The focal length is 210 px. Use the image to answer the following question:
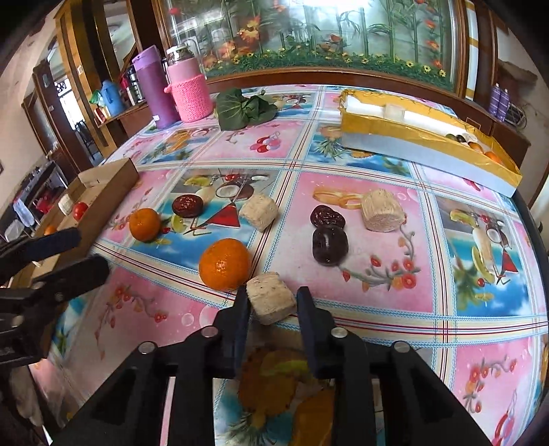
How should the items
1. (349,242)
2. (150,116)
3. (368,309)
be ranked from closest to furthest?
(368,309) → (349,242) → (150,116)

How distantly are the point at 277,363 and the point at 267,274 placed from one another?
5.4 cm

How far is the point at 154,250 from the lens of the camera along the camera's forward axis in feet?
0.573

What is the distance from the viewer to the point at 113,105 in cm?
112.3

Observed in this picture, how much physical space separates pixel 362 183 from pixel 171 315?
8.07 inches

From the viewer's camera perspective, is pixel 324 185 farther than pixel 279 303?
Yes

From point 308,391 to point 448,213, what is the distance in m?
0.198

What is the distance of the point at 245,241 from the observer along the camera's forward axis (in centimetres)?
16.7

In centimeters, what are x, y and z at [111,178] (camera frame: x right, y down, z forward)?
(-21.4, -7.8, 21.5)

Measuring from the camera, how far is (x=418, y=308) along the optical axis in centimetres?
11.1

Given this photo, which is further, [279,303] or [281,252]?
[281,252]

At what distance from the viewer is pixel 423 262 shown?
0.427 ft

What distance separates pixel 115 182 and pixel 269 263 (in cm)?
24.3

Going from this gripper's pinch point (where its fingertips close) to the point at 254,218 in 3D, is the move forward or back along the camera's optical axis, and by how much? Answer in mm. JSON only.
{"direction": "forward", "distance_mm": 26}

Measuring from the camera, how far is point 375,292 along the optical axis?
0.411 ft

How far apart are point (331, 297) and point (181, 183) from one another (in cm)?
21.1

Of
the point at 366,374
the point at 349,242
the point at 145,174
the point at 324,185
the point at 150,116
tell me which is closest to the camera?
the point at 366,374

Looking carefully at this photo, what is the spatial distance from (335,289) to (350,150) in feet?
0.600

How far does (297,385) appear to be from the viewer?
97 millimetres

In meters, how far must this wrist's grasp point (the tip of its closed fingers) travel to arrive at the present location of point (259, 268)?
0.027

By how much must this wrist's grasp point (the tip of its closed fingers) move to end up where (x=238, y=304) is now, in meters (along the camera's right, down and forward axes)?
(-0.017, -0.003, -0.030)

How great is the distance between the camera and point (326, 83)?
905 mm

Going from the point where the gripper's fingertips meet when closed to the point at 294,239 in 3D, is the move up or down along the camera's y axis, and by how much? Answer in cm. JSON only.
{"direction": "up", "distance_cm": 3.5}

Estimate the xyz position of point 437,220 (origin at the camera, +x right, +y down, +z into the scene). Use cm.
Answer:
(15.5, -1.5, 15.1)

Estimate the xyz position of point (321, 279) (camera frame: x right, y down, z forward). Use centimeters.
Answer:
(3.4, 2.9, 13.8)

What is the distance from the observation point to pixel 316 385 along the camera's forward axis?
9.6 centimetres

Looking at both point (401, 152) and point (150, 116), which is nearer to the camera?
point (401, 152)
